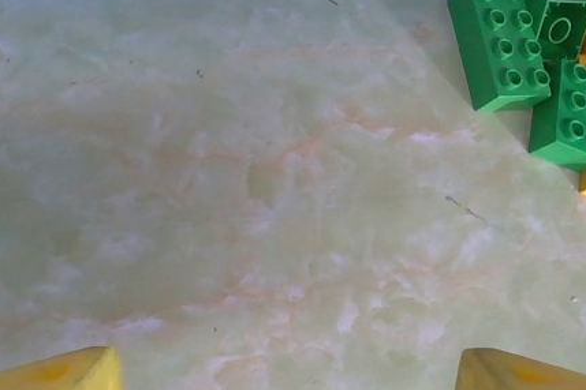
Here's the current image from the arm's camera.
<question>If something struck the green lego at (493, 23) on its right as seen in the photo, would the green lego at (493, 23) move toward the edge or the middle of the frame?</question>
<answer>The middle.</answer>
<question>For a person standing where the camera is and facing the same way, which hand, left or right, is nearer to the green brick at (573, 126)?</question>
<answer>Right.</answer>
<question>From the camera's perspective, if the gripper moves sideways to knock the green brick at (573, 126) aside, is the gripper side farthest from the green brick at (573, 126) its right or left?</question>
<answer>Left.</answer>
